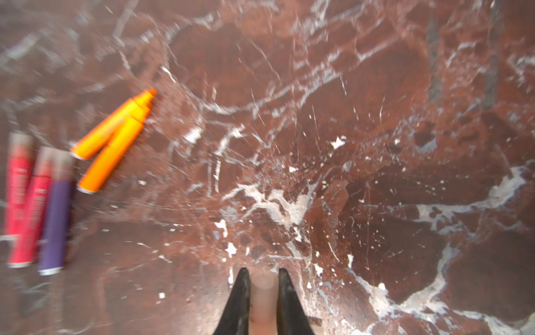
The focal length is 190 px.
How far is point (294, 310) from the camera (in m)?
0.07
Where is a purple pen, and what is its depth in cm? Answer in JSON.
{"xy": [58, 208], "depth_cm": 22.0}
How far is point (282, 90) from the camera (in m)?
0.21
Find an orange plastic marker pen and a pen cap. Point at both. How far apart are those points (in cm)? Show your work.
Orange plastic marker pen: at (92, 143), depth: about 22.9 cm
Pen cap: at (64, 164), depth: about 23.3 cm
Offset in the image plane: about 4.5 cm
Depth offset = 23.3 - 22.9 = 0.4 cm
Total distance = sqrt(offset in the image plane^2 + depth offset^2) = sqrt(4.5^2 + 0.4^2) = 4.5 cm
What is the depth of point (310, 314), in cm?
16.0
